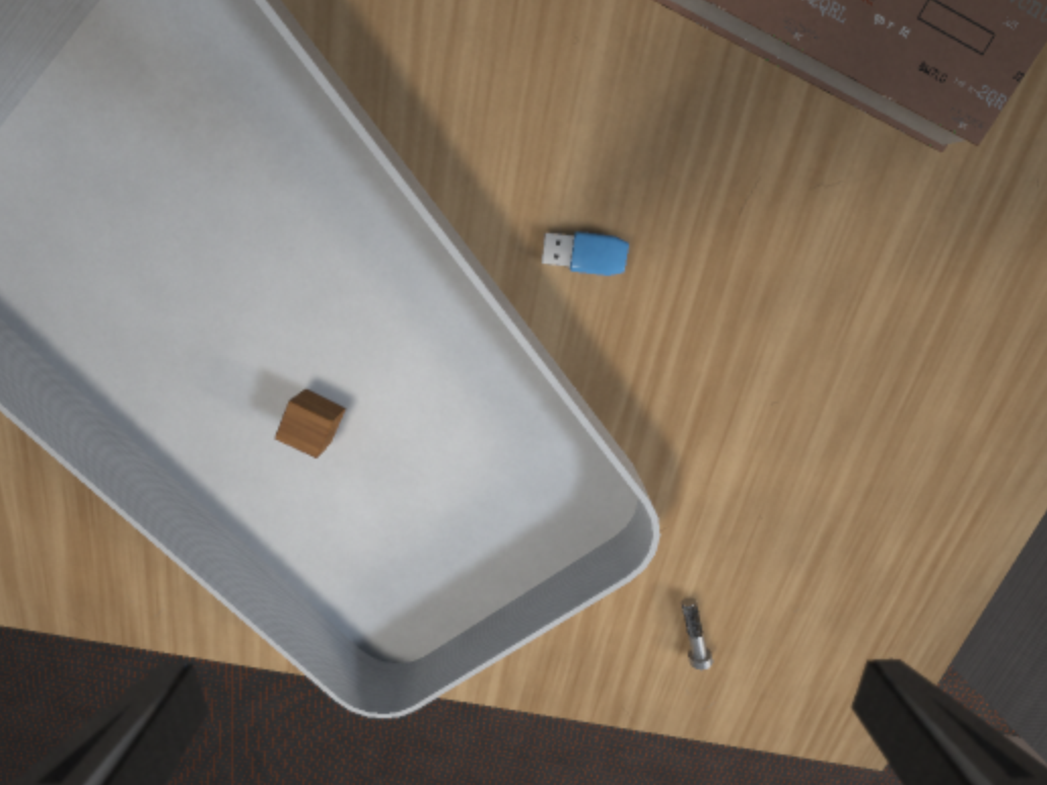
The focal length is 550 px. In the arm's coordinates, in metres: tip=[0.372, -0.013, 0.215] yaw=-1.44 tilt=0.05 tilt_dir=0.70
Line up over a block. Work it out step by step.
Block: at (309, 422)
Going straight down, the gripper lands at: (528, 388)
Offset right in the picture: about -0.094 m
Offset up in the picture: about -0.010 m
Picture right, in the arm's axes = (cos(yaw), sin(yaw)) = (cos(-1.44), sin(-1.44)) = (0.130, -0.991)
Picture up, in the arm's axes = (-sin(yaw), cos(yaw)) = (0.991, 0.130)
Move = offset right * picture right + offset up * picture up = -0.094 * (0.130, -0.991) + (-0.010) * (0.991, 0.130) = (-0.022, 0.092) m
Target = tip + move = (0.372, -0.013) + (-0.022, 0.092) = (0.350, 0.079) m
Length of the move = sqrt((-0.022)^2 + 0.092^2) = 0.095 m
Lined up before the move (within 0.02 m)? 0.095 >= 0.02, so no
